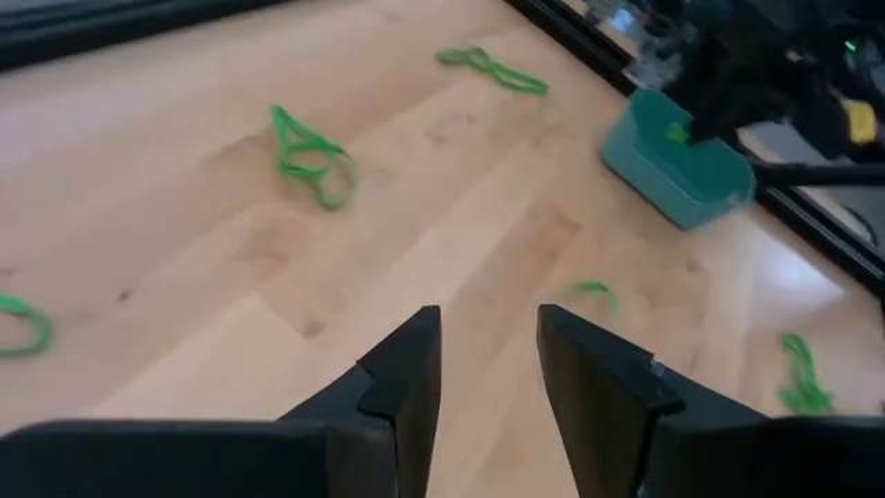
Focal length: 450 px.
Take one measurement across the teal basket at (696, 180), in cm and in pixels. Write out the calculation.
True span ≈ 13.7 cm
Edge pixels: (621, 120), (733, 209)
Apparent span = sqrt((733 - 621)^2 + (209 - 120)^2) = 143 px
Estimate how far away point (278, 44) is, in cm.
38.4
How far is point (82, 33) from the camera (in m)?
0.297
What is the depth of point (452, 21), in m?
0.524
